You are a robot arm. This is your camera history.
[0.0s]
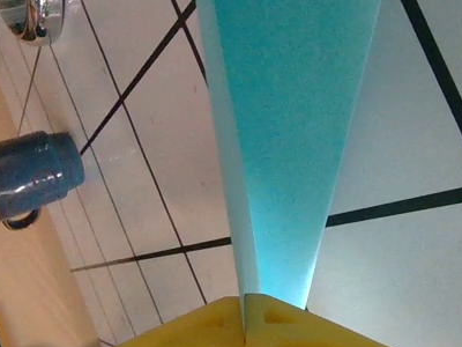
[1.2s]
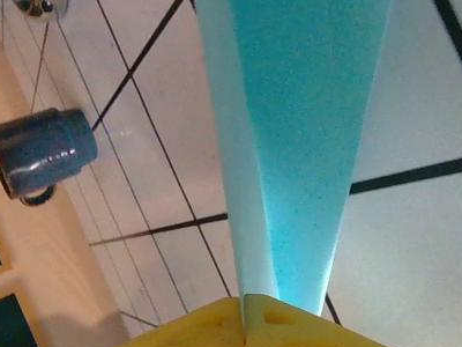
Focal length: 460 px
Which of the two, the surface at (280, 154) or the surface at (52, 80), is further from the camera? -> the surface at (52, 80)
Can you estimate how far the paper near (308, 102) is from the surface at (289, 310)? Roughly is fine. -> 79 millimeters
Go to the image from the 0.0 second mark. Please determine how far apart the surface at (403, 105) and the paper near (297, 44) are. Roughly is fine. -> 37 millimeters
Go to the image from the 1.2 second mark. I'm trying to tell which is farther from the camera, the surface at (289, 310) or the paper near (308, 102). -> the paper near (308, 102)
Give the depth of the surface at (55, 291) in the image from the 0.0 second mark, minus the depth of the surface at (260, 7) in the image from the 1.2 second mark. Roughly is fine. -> 531 millimeters
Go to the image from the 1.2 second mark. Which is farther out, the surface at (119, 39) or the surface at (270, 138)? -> the surface at (119, 39)
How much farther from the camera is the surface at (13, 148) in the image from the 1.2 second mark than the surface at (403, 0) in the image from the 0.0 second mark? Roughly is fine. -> 256 millimeters
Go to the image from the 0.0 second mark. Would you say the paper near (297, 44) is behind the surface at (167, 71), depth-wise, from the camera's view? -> nope
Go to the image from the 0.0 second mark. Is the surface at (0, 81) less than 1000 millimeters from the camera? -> yep
